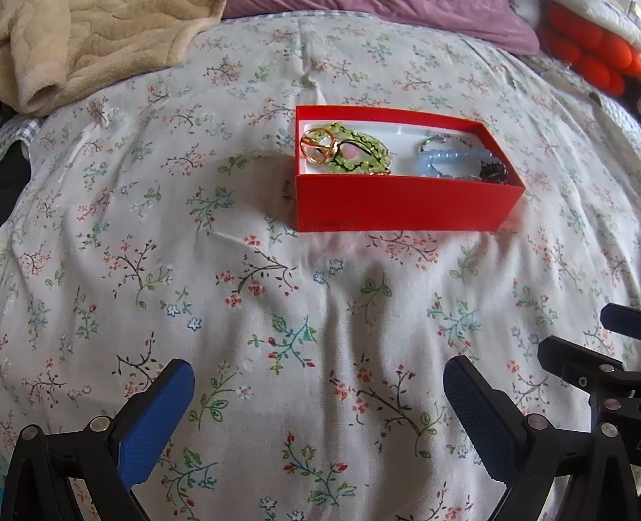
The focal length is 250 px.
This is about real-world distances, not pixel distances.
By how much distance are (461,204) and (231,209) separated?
176 mm

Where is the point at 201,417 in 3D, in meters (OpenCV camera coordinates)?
(-0.071, 0.088, 0.149)

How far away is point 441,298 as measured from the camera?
200 mm

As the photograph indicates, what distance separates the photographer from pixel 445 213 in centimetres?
20.9

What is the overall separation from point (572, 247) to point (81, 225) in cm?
51.3

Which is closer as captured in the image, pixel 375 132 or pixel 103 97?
pixel 375 132

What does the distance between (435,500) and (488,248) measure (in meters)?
0.196

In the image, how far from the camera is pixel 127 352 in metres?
0.168

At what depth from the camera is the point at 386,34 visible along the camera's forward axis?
1.199 feet

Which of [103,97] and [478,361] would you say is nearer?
[478,361]

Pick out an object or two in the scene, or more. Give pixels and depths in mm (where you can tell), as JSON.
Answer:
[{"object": "green bead bracelet", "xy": [356, 154]}, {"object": "beige blanket", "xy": [80, 48]}, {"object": "open red box", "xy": [400, 204], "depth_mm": 200}, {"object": "orange plush", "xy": [589, 43]}, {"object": "light blue bead bracelet", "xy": [450, 158]}]

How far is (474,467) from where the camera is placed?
0.444ft

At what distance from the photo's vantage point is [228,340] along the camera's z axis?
17.5cm

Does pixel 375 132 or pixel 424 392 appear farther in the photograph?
pixel 375 132

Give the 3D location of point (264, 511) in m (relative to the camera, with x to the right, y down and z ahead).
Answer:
(-0.033, 0.139, 0.125)

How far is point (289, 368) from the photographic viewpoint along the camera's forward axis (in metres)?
0.169

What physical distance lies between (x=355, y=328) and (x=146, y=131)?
1.124ft

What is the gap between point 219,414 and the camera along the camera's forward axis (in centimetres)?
15.1
